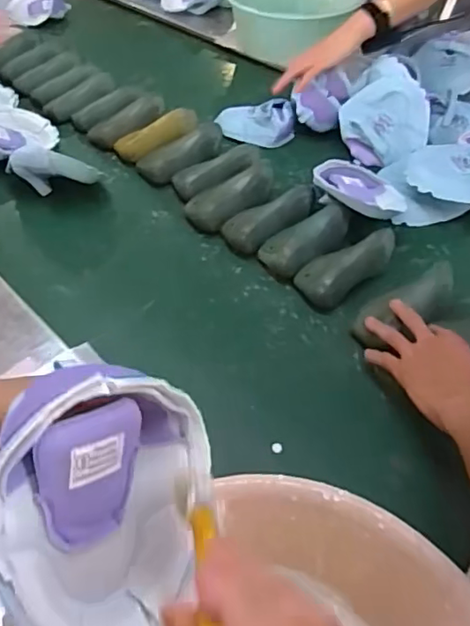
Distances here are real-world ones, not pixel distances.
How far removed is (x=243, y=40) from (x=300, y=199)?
0.686 meters

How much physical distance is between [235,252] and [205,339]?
177mm

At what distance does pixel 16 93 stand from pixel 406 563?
1092mm

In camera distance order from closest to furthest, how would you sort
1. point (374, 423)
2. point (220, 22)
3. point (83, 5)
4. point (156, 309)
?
point (374, 423), point (156, 309), point (220, 22), point (83, 5)

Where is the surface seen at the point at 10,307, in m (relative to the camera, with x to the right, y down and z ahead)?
(-0.287, -0.014, 0.694)

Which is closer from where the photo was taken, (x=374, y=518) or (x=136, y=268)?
(x=374, y=518)

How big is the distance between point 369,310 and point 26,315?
435 mm

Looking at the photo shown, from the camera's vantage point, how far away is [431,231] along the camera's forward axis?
2.945 ft

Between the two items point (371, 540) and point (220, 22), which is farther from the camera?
point (220, 22)

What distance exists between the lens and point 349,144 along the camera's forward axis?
101.2cm

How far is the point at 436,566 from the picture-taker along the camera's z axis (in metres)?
0.430

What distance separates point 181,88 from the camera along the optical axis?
1284 mm

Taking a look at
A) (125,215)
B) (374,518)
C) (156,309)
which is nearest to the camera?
(374,518)

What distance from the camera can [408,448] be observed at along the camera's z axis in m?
0.644

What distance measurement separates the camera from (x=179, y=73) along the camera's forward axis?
1.290 metres

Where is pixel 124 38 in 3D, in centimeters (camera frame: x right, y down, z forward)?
(-30.3, -75.6, 139.8)

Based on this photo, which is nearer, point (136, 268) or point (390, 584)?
point (390, 584)

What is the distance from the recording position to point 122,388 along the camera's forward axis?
33.6 centimetres

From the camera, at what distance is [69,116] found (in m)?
1.034

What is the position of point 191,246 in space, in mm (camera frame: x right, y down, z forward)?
(-69, -108, 828)

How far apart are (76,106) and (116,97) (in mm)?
94

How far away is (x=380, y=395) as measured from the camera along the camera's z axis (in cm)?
69.1
